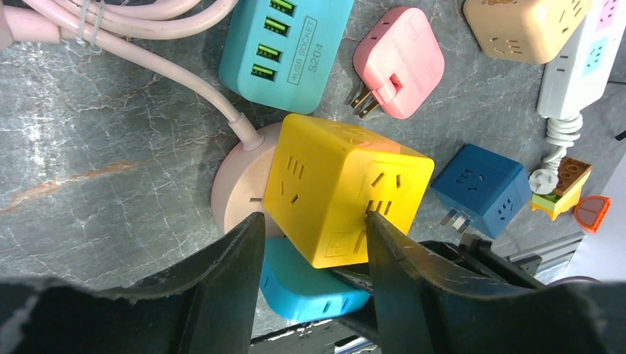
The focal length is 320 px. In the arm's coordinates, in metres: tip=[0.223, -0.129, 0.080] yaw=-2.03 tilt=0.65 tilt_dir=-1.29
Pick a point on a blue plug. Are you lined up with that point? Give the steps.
Blue plug: pixel (307, 296)
Where the gripper would land if lowered vertically: (313, 217)
Gap right in the picture ~ -0.009 m
Gap up in the picture ~ -0.039 m
Picture right, in the arm's axes = (cos(yaw), sin(yaw)) = (cos(-2.03), sin(-2.03)) = (-0.443, -0.896)
Picture up, in the arm's axes = (-sin(yaw), cos(yaw)) = (0.896, -0.443)
Move = gap right * picture right + gap up * picture up = -0.009 * (-0.443, -0.896) + (-0.039) * (0.896, -0.443) = (-0.031, 0.025) m
Goal = tip + move = (0.223, -0.129) + (-0.031, 0.025) = (0.192, -0.104) m
Distance to move = sqrt((-0.031)**2 + 0.025**2) = 0.040 m
Lined up (within 0.02 m)? 0.040 >= 0.02, so no
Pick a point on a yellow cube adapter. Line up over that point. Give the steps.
Yellow cube adapter: pixel (344, 172)
Where the gripper would land if lowered vertically: (313, 217)
Gap right in the picture ~ 0.007 m
Gap up in the picture ~ 0.027 m
Picture right, in the arm's axes = (cos(yaw), sin(yaw)) = (cos(-2.03), sin(-2.03)) = (-0.443, -0.896)
Picture up, in the arm's axes = (-sin(yaw), cos(yaw)) = (0.896, -0.443)
Move = gap right * picture right + gap up * picture up = 0.007 * (-0.443, -0.896) + 0.027 * (0.896, -0.443) = (0.021, -0.018) m
Goal = tip + move = (0.223, -0.129) + (0.021, -0.018) = (0.244, -0.147) m
Distance to move = sqrt(0.021**2 + (-0.018)**2) = 0.028 m
Lined up before moving (within 0.02 m)? 0.028 >= 0.02, so no
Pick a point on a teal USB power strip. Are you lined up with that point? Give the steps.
Teal USB power strip: pixel (286, 32)
Where the gripper would land if lowered vertically: (313, 217)
Gap right in the picture ~ 0.010 m, ignoring height (the point only appears left of the landing spot because of the viewpoint)
Gap up in the picture ~ 0.077 m
Picture right, in the arm's axes = (cos(yaw), sin(yaw)) = (cos(-2.03), sin(-2.03)) = (-0.443, -0.896)
Picture up, in the arm's axes = (-sin(yaw), cos(yaw)) = (0.896, -0.443)
Move = gap right * picture right + gap up * picture up = 0.010 * (-0.443, -0.896) + 0.077 * (0.896, -0.443) = (0.065, -0.043) m
Goal = tip + move = (0.223, -0.129) + (0.065, -0.043) = (0.288, -0.172) m
Distance to move = sqrt(0.065**2 + (-0.043)**2) = 0.078 m
Lined up (within 0.02 m)? 0.078 >= 0.02, so no
